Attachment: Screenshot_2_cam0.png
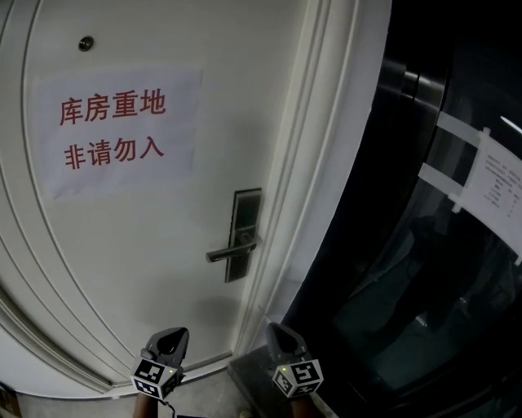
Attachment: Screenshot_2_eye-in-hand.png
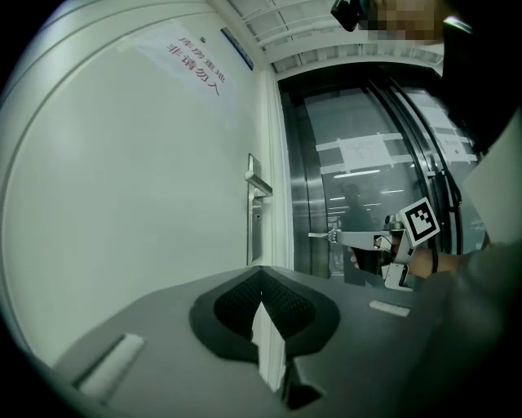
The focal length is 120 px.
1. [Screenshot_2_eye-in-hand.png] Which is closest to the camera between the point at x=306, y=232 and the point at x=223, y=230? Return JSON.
{"result": "point at x=223, y=230"}
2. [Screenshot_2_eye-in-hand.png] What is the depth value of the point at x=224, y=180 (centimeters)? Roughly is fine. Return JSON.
{"result_cm": 26}
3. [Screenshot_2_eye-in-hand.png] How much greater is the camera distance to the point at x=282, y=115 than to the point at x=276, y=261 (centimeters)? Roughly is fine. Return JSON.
{"result_cm": 31}
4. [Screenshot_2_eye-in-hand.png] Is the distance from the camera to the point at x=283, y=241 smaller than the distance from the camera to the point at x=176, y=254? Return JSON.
{"result": false}
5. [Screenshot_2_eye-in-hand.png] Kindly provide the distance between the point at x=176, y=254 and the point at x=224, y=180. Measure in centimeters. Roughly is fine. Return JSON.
{"result_cm": 17}
